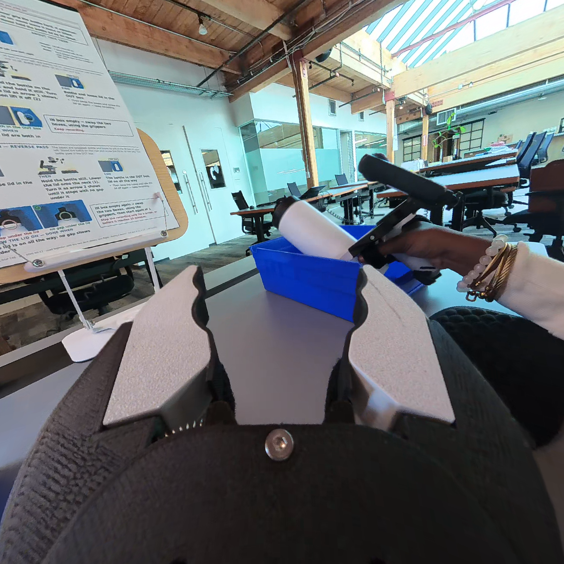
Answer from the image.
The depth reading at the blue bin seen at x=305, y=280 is 16 inches.
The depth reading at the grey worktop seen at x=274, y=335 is 14 inches.
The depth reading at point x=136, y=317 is 3 inches.
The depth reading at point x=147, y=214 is 19 inches.
